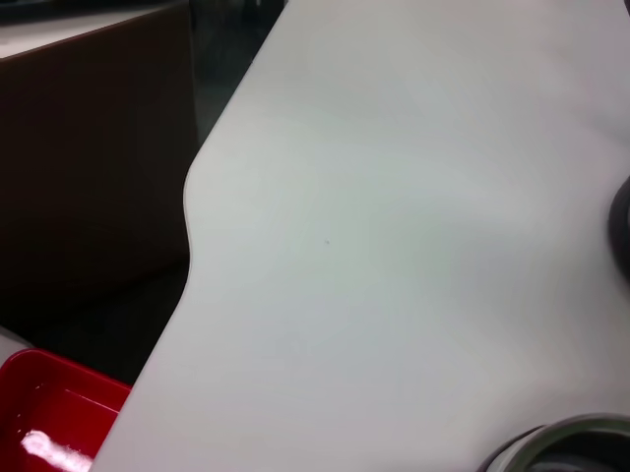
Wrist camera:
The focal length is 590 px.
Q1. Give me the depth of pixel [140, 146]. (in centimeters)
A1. 72cm

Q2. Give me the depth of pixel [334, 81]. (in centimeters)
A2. 29cm

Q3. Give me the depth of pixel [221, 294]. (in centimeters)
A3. 23cm

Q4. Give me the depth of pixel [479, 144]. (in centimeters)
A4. 28cm

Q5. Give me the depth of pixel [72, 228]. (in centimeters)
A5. 76cm

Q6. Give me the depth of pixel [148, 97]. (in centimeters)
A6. 67cm

